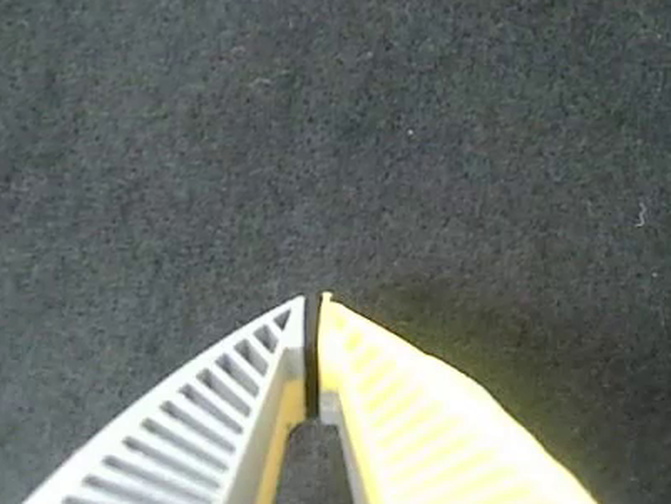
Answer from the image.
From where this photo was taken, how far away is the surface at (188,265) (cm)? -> About 15.0cm
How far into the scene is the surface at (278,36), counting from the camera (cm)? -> About 15.5cm
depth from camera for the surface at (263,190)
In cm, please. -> About 15.1cm
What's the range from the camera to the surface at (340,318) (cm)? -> About 12.5cm
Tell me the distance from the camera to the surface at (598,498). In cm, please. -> About 13.9cm
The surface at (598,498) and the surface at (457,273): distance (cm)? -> About 4.7cm
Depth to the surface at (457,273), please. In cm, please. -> About 14.6cm
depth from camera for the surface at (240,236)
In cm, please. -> About 15.0cm
